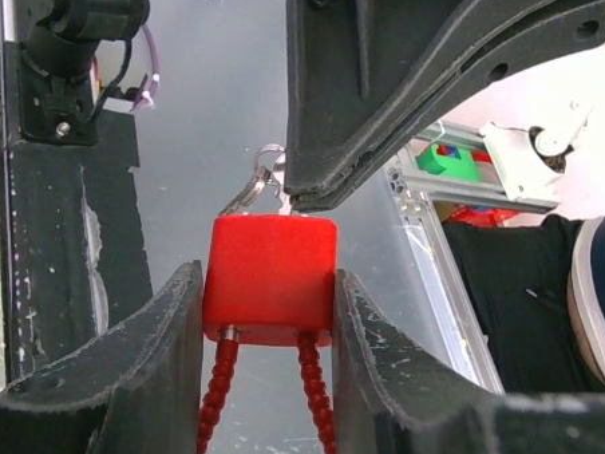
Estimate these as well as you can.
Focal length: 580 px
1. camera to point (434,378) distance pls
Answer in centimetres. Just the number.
8.1
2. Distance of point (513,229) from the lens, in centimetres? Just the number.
108.4
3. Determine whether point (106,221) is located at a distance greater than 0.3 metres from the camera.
yes
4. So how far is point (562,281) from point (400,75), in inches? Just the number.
40.2
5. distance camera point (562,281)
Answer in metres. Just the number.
1.074
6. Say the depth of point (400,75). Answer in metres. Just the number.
0.171
